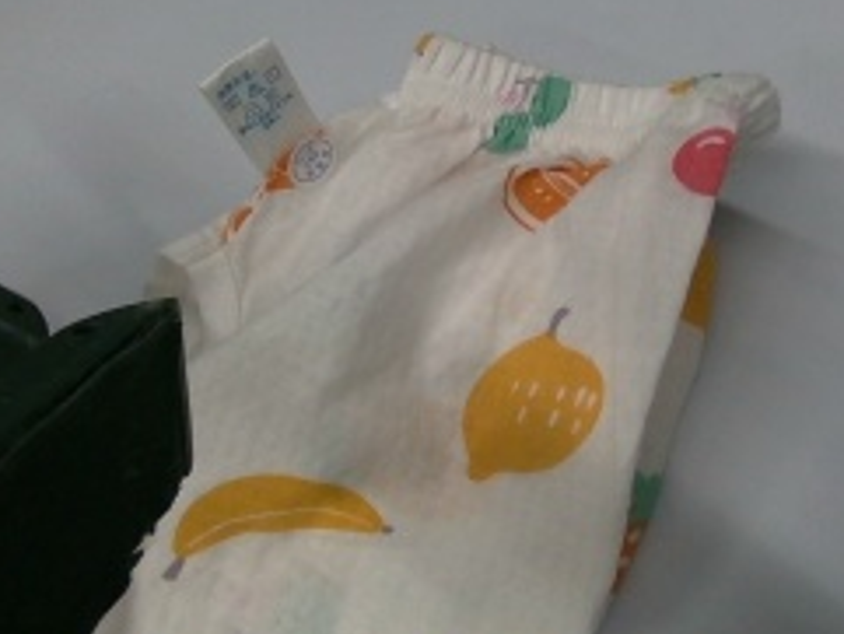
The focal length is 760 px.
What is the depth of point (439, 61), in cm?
20.4
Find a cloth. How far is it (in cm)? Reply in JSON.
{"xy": [495, 390], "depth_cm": 16.1}
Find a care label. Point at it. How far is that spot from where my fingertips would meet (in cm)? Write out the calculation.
Where the fingertips would meet: pixel (542, 310), depth ≈ 11.2 cm
Care label: pixel (260, 103), depth ≈ 18.7 cm
Ahead = object depth - fingertip depth = 18.7 - 11.2 = 7.5 cm
Right of the fingertips ≈ -6.3 cm
Down from the fingertips ≈ -4.7 cm
Total distance = √(ahead² + right² + down²) = √(7.5² + (-6.3)² + (-4.7)²) = 10.9 cm
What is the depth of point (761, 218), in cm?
18.4
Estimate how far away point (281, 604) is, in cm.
15.7
